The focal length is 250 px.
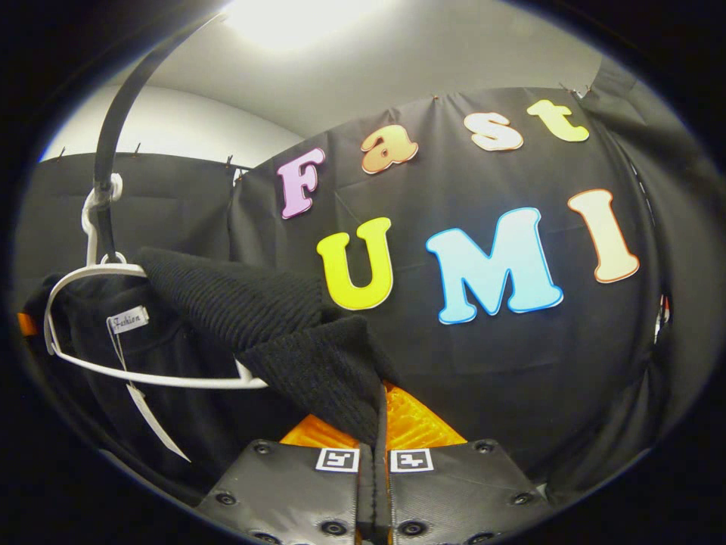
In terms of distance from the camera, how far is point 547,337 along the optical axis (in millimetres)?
433

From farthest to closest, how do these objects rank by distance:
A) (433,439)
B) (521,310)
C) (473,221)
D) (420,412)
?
(473,221) > (521,310) > (420,412) > (433,439)

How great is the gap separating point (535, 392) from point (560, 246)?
1.376ft

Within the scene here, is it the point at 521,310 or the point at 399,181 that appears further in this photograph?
the point at 399,181

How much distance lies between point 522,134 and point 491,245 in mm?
457

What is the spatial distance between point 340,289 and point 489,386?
54.7 cm

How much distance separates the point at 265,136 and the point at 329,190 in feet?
8.03

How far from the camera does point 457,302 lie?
0.57 meters

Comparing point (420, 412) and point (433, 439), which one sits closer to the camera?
point (433, 439)

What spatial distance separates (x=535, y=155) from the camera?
19.41 inches

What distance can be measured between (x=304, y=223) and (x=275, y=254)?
191mm

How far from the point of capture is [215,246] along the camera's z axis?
42.55 inches

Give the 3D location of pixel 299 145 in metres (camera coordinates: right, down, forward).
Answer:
(-0.304, -0.671, 0.964)

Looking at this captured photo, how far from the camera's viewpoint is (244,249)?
1035mm

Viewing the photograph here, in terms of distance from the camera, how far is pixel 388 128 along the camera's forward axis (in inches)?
30.88

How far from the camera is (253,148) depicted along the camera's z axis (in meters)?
2.21

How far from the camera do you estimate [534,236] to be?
48.3cm

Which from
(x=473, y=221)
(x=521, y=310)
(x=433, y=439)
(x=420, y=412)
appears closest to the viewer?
(x=433, y=439)

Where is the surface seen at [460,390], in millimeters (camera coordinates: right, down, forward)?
(251, 351, 527)

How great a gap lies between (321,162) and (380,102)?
2.01 metres

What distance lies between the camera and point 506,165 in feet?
1.79

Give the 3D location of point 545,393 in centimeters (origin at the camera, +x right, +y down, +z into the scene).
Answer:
(45.5, 34.5, 40.3)
